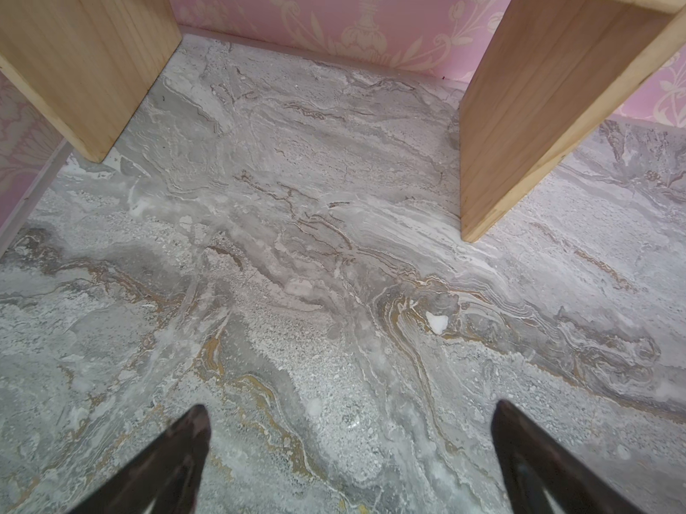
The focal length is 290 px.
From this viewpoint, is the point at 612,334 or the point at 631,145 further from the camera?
the point at 631,145

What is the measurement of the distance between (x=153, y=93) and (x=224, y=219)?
0.19 m

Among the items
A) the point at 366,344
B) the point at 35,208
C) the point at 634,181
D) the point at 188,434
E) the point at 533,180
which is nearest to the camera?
the point at 188,434

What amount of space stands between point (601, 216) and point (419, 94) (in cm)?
26.5

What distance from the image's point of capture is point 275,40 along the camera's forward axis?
0.42m

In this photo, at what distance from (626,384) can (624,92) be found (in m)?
0.25

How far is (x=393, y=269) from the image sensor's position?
28.1 centimetres

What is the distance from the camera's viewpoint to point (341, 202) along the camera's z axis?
0.31m

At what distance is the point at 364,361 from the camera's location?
0.805 ft

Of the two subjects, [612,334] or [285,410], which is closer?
[285,410]

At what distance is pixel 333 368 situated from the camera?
24.1 cm

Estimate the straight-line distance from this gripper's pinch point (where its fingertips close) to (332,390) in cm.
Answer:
14.9

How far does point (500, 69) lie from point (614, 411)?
1.022ft

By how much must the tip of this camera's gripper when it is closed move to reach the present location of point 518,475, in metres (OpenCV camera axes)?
(0.047, 0.010, -0.014)

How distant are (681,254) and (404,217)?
33.0 centimetres

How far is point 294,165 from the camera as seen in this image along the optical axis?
1.046 ft

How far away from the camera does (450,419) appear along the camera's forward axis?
0.767 feet

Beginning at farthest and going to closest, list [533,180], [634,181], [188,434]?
[634,181], [533,180], [188,434]

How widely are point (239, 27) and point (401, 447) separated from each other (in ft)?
1.71

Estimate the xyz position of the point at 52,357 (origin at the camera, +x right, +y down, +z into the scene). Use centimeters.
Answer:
(-21.9, 7.1, 22.7)

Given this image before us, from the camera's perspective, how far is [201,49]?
14.93 inches

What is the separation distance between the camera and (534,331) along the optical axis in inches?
10.59

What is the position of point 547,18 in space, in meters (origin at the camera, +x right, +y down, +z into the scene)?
(0.153, -0.166, 0.207)

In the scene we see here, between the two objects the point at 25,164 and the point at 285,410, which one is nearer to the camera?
the point at 285,410

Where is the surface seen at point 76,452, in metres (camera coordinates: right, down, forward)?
(-0.183, 0.126, 0.206)

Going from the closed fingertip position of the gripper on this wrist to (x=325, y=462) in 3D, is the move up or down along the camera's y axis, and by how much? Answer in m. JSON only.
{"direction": "down", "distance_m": 0.093}

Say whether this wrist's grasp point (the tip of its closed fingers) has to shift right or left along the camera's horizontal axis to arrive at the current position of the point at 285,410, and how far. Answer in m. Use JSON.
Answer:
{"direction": "left", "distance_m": 0.047}
